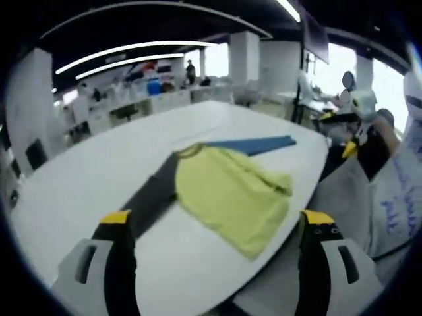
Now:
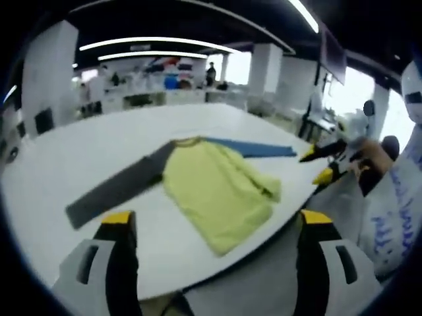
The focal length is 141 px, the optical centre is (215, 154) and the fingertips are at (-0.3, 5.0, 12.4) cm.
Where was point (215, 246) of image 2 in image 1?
[248, 251]
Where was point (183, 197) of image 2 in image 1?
[203, 212]
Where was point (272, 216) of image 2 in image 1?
[289, 210]
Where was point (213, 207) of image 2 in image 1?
[234, 214]
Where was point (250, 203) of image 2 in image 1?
[267, 203]
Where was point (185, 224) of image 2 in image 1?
[213, 237]
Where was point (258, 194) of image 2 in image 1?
[272, 192]
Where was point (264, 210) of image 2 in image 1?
[281, 206]
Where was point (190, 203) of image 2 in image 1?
[211, 216]
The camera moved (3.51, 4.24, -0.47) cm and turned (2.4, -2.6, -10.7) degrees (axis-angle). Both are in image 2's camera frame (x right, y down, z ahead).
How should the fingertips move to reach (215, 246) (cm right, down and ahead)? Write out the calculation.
Match in image 1: (248, 251)
Lens distortion: too large to triangulate
Depth by eye: about 22.0 cm
Right of the camera: about -0.1 cm
Down from the camera: about 17.1 cm
From the fingertips = (right, down, depth) - fingertips = (-0.1, 17.1, 22.0) - (-0.3, 5.0, 12.4) = (0.2, 12.1, 9.6) cm
Would the fingertips close on that exact spot? no
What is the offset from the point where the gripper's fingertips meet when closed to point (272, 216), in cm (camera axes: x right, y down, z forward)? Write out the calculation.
Match in image 1: (289, 210)
Lens distortion: too large to triangulate
Depth by eye: about 29.5 cm
Right of the camera: about 13.7 cm
Down from the camera: about 15.1 cm
From the fingertips = (right, down, depth) - fingertips = (13.7, 15.1, 29.5) - (-0.3, 5.0, 12.4) = (14.0, 10.1, 17.1) cm
Would the fingertips close on that exact spot? no
